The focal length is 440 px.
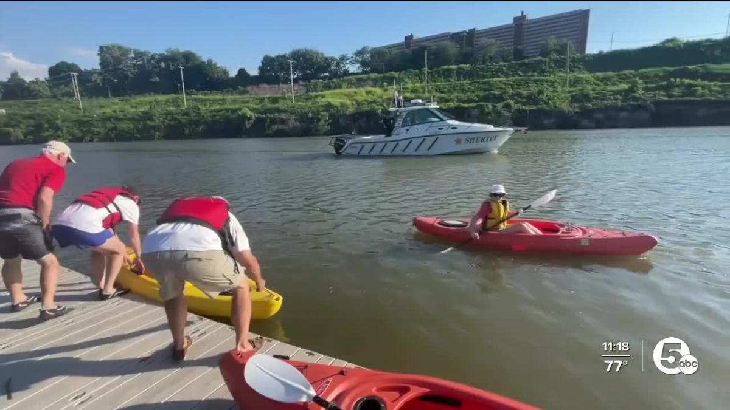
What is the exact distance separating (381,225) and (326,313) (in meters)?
4.10

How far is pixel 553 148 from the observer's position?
23844mm

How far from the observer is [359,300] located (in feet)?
18.6

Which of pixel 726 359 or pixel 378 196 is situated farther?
pixel 378 196

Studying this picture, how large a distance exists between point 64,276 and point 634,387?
6.82 m

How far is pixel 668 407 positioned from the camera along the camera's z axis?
354cm

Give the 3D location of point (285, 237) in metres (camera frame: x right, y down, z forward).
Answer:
(-1.59, 0.64, 8.66)

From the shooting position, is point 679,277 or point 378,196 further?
point 378,196

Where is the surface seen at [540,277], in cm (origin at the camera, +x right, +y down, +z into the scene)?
(251, 104, 621)

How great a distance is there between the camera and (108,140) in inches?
2000

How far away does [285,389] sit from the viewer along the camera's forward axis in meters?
2.76

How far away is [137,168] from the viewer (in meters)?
22.5

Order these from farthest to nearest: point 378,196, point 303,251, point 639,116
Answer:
point 639,116, point 378,196, point 303,251

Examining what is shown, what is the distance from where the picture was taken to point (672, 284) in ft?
19.0

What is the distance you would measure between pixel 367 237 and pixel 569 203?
5.50 meters

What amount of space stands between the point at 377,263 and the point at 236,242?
3.96 m

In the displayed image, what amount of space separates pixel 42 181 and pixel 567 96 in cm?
4866

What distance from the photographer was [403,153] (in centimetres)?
2294

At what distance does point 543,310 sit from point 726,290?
8.04 feet

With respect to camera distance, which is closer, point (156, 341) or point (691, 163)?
point (156, 341)

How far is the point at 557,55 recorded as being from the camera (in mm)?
70188

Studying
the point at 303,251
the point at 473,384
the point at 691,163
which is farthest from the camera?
the point at 691,163

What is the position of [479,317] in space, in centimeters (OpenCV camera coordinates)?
(134, 133, 512)
